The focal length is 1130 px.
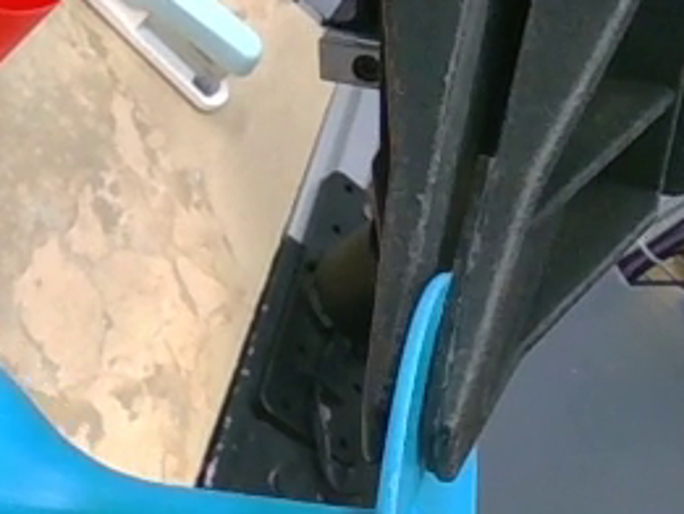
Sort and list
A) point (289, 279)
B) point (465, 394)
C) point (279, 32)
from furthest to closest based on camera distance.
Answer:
point (279, 32)
point (289, 279)
point (465, 394)

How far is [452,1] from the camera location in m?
0.155

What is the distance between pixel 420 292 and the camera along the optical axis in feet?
0.510

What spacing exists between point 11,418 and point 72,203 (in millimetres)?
432

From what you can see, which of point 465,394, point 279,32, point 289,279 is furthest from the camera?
point 279,32

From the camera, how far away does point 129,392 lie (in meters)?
0.549

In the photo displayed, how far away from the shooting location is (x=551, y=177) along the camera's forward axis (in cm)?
16.9

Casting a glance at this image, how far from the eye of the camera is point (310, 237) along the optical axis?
26.98 inches

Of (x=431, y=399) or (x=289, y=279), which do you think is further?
(x=289, y=279)

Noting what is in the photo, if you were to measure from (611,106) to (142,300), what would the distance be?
42.9 cm

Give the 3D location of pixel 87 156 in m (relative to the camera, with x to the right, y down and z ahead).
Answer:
(-0.129, -0.050, 0.610)

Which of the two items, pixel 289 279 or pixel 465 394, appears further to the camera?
pixel 289 279

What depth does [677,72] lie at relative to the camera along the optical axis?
0.187m

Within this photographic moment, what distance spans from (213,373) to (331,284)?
0.289ft

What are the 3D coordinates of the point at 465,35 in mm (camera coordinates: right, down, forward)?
(17, -30, 156)

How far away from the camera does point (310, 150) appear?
740 millimetres

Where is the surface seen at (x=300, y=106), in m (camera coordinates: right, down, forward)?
(-0.025, -0.096, 0.758)

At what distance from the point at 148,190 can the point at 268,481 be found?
171 mm

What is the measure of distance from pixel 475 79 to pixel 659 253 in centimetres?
79.9

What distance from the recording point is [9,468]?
0.160 metres

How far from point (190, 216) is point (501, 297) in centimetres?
49.5

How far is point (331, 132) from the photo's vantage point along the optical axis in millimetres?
761

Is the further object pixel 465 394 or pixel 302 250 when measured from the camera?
pixel 302 250
